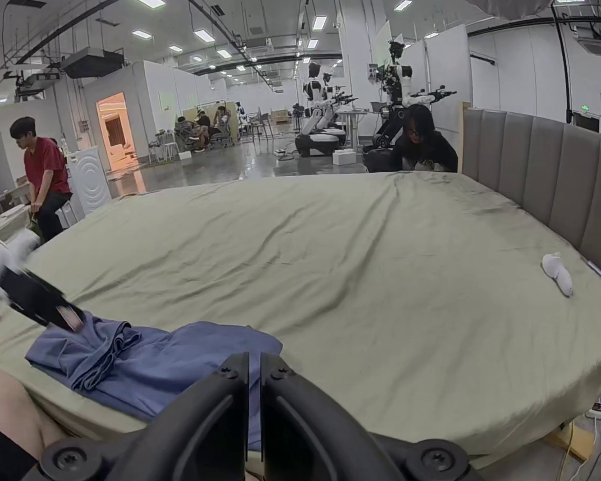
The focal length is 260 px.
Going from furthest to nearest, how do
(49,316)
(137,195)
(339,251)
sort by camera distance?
(137,195)
(339,251)
(49,316)

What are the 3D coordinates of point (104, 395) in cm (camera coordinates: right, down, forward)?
(-24.5, 20.3, 22.3)

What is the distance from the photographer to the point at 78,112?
16.352 feet

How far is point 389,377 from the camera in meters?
0.286

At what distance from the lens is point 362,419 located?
23.9 centimetres

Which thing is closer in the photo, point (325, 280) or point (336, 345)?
point (336, 345)

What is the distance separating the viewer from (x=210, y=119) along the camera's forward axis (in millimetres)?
6486

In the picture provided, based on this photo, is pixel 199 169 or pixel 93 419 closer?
pixel 93 419

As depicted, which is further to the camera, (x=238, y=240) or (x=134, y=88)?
(x=134, y=88)

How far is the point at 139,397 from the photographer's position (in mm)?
226

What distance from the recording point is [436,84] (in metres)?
2.690

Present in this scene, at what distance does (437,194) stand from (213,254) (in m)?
0.834

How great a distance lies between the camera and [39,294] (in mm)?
181

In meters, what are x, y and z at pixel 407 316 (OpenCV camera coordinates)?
(0.173, 0.117, 0.379)

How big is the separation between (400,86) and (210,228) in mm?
2523

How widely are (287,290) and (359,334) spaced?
152mm

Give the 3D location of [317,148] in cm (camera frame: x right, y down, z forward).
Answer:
(31.0, -148.3, 403.9)

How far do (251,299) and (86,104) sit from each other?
30.053 feet

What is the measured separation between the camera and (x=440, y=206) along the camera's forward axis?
78.9 cm

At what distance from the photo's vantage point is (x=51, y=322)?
191 mm

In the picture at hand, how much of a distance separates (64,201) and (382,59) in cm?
472.8

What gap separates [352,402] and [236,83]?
28.326 feet

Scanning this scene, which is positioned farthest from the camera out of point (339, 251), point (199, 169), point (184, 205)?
point (199, 169)
